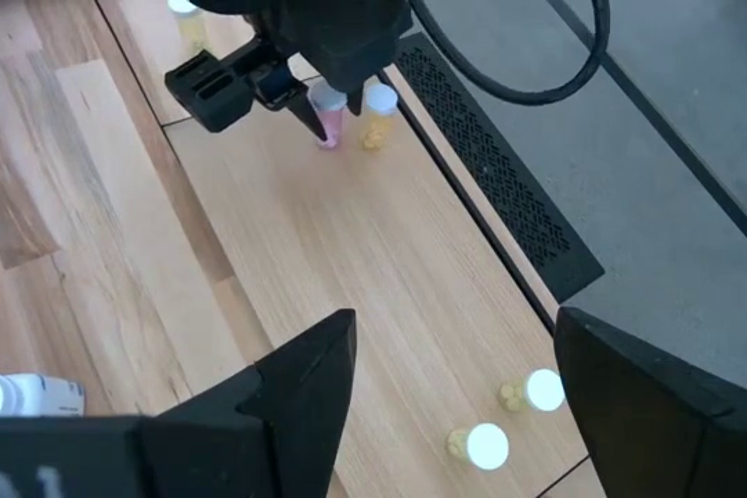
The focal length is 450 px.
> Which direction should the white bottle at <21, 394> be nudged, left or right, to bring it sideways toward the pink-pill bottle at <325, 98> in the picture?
right
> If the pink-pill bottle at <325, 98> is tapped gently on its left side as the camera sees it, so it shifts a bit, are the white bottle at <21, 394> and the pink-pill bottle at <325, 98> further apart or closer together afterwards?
further apart
